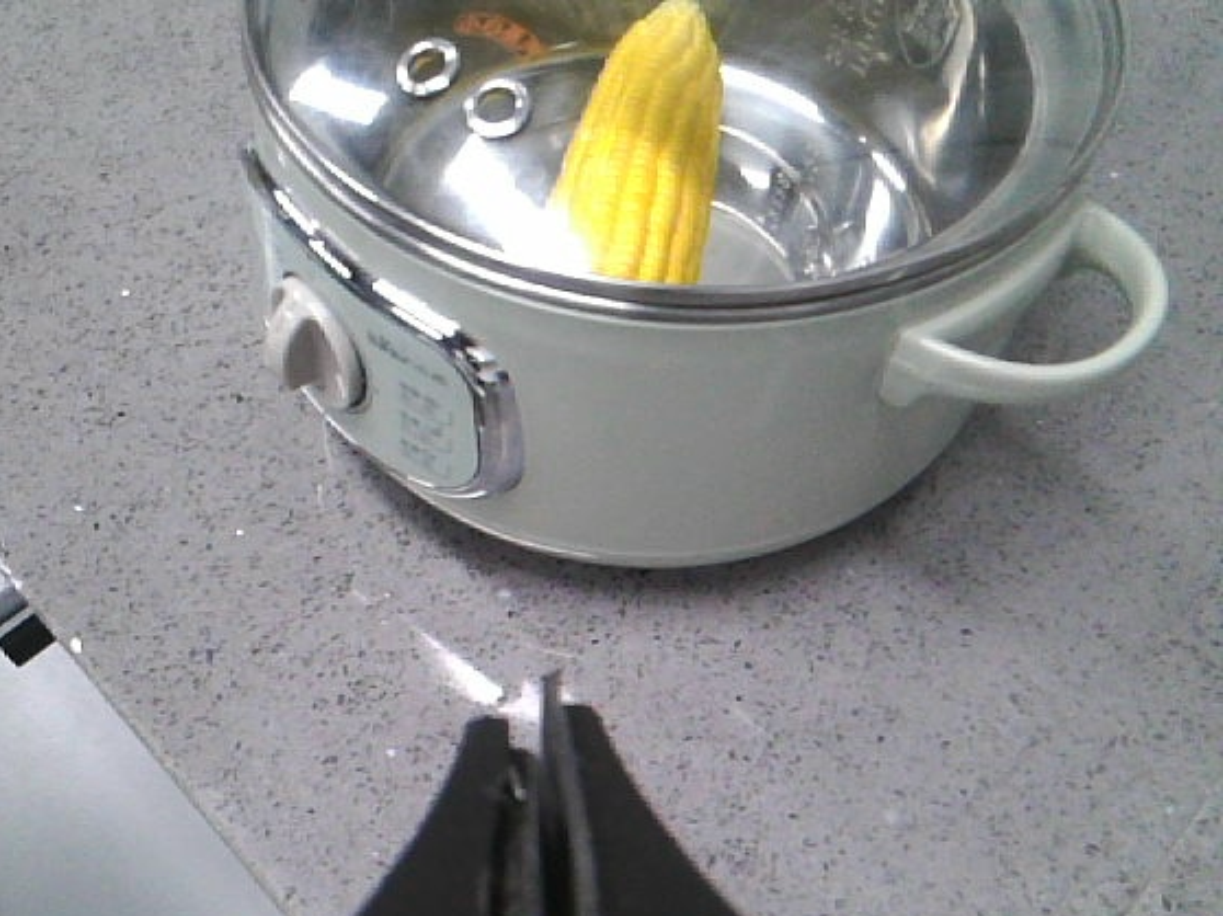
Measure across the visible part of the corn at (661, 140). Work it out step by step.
Real size: about 4.5 cm
Endpoints: (575, 129), (719, 148)
Size in pixels = sqrt((719 - 575)^2 + (148 - 129)^2) = 145 px
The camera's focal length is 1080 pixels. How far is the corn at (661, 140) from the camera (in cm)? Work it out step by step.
Depth = focal length * real size / size in pixels = 1080 * 4.5 / 145 = 33.5 cm
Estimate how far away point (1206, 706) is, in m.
0.332
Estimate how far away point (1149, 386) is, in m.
0.399
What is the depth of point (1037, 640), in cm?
34.4
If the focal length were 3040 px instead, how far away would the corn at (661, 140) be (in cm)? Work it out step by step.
Depth = focal length * real size / size in pixels = 3040 * 4.5 / 145 = 94.3 cm
